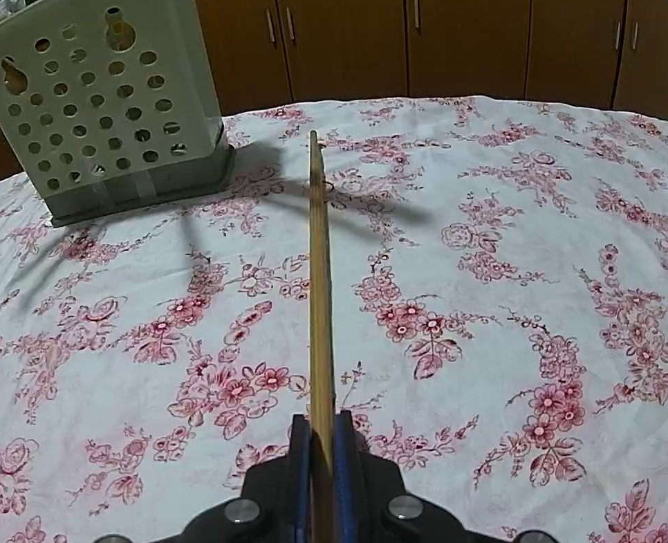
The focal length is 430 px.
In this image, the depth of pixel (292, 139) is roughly 11.2 inches.
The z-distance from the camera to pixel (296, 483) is 3.2 inches.
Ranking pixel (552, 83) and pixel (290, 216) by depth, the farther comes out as pixel (552, 83).
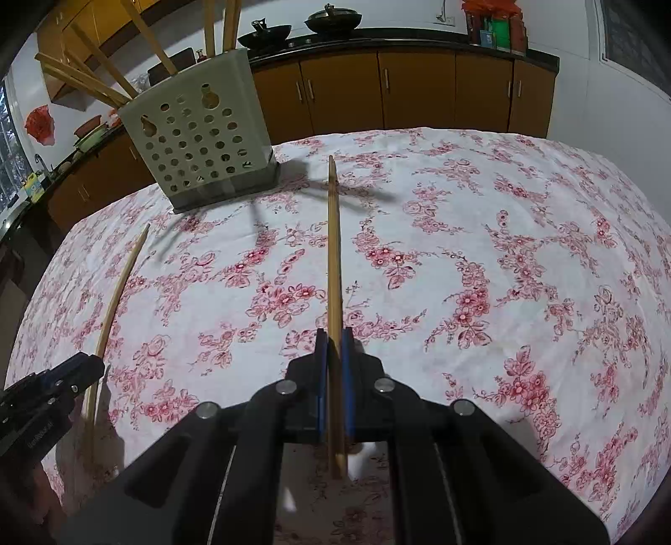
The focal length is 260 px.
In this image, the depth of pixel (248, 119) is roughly 7.4 inches.
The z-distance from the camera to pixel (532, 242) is 6.1 inches.
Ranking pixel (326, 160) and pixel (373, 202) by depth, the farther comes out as pixel (326, 160).
